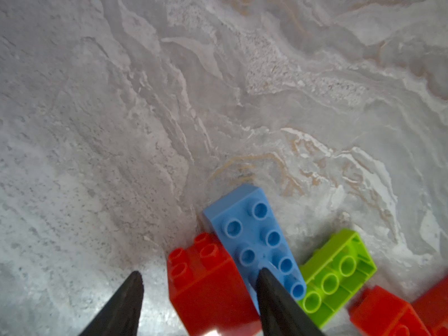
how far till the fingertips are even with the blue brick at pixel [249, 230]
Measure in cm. About 1.3 cm
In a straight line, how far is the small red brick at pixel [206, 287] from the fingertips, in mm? About 15 mm
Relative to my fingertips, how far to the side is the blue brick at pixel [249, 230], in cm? Right: 2.7 cm
